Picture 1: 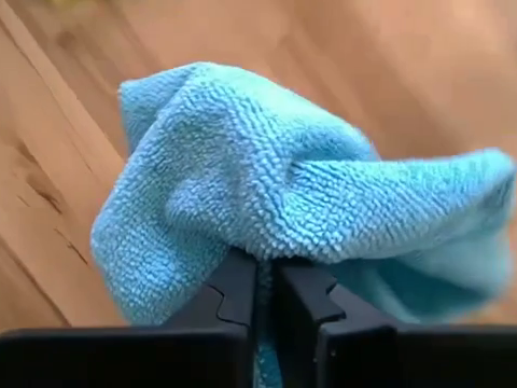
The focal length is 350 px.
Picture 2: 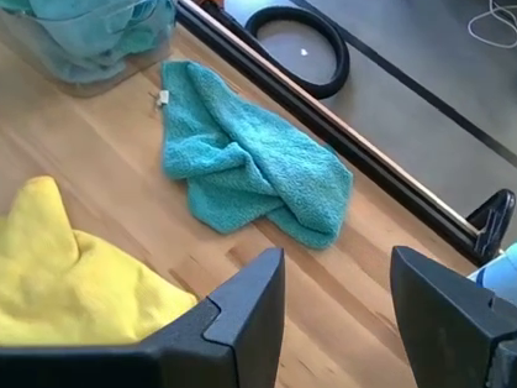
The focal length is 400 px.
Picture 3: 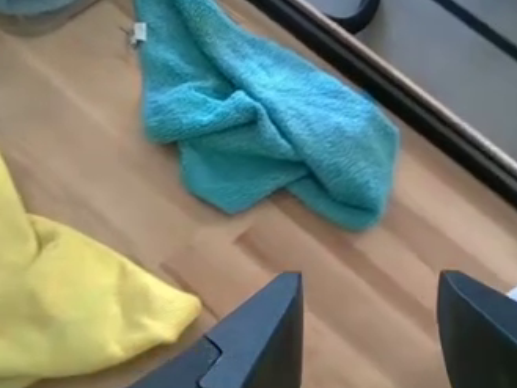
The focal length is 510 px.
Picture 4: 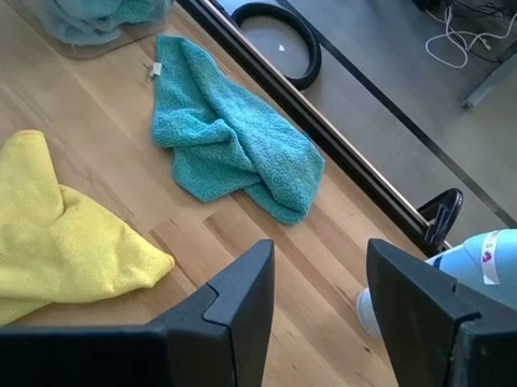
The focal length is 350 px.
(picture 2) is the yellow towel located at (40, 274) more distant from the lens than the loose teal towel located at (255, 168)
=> no
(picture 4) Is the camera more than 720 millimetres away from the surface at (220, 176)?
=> no
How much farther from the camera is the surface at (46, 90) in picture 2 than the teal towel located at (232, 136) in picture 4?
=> 93 millimetres
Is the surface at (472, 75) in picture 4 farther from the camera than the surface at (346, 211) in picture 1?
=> yes
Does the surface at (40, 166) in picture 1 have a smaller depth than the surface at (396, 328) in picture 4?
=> no
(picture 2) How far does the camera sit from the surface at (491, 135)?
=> 1762 millimetres
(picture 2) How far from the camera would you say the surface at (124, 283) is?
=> 341 millimetres
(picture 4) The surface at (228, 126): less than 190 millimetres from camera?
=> no
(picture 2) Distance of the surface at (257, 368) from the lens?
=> 71 millimetres
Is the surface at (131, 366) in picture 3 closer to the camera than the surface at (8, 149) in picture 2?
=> yes
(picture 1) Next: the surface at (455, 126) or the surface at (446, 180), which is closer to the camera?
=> the surface at (446, 180)
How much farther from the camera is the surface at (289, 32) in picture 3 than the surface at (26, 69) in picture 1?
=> 263 millimetres
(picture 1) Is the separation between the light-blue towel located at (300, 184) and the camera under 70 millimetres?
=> no
